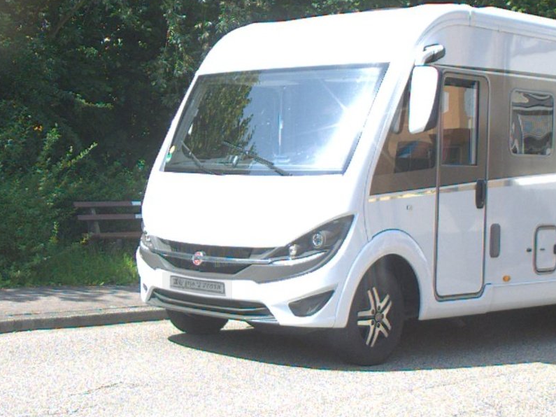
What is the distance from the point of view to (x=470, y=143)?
30.5ft

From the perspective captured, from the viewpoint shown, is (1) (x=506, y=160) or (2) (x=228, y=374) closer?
(2) (x=228, y=374)

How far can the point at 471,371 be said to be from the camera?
333 inches

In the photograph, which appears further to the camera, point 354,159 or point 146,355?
point 354,159

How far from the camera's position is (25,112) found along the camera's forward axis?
1449 cm

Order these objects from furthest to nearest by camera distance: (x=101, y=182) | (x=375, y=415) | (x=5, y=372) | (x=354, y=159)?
(x=101, y=182) → (x=354, y=159) → (x=5, y=372) → (x=375, y=415)

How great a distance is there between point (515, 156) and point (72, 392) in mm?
4464

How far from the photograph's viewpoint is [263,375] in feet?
25.8

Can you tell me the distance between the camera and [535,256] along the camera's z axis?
10010mm

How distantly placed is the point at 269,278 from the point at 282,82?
1996 millimetres

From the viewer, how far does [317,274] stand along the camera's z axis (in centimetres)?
861

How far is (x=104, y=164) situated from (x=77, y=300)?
712 cm

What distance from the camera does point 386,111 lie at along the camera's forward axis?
10815 millimetres

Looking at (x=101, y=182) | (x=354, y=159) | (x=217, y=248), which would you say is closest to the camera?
(x=217, y=248)

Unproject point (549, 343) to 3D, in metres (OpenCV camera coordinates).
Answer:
(2.37, 1.13, 10.23)

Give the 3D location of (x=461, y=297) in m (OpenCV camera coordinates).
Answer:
(1.45, 0.67, 9.20)

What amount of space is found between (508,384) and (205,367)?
213 cm

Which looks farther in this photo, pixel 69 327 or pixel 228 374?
pixel 69 327

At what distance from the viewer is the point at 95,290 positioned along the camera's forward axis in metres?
11.5

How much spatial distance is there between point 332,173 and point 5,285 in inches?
160

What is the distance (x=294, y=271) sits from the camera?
8706 mm

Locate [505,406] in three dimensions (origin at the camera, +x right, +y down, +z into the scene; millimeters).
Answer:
(1453, 1210, 7468)

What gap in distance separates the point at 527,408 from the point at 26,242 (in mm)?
6000
